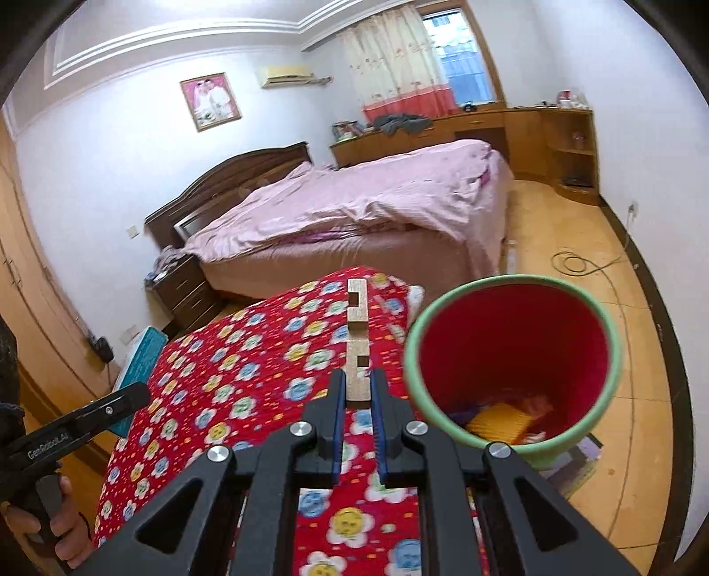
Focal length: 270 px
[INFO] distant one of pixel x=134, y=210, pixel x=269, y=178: pixel x=269, y=178
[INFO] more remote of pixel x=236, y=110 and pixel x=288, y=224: pixel x=236, y=110
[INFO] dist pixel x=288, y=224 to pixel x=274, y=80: 2.5 meters
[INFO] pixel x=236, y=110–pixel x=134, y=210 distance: 1.5 meters
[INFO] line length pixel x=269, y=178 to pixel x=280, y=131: 0.7 meters
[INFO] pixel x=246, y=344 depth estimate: 0.4 meters
